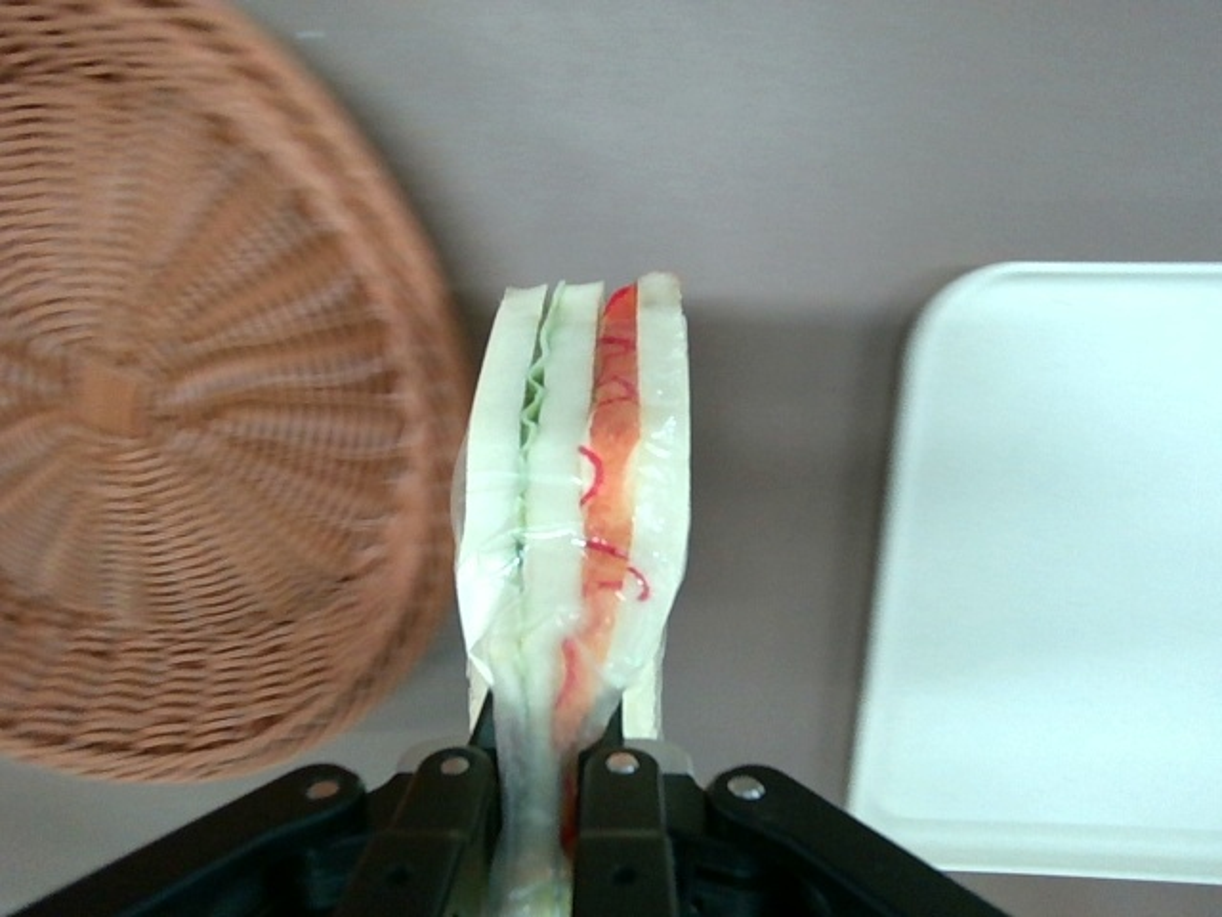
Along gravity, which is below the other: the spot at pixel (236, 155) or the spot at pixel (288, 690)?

the spot at pixel (236, 155)

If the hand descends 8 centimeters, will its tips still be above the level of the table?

yes

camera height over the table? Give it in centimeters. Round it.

about 28 centimeters

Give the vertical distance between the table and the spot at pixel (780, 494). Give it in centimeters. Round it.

about 0 centimeters

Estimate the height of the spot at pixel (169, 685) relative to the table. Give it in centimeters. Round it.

about 3 centimeters

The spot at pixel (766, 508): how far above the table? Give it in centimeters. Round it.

about 0 centimeters

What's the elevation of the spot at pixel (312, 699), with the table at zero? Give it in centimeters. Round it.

about 5 centimeters

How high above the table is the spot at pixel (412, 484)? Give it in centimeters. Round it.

about 3 centimeters

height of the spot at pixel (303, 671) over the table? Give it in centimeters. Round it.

about 4 centimeters

